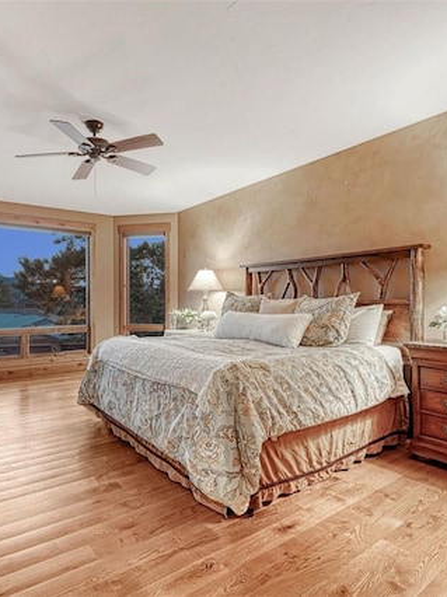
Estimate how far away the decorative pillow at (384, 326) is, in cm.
332.0
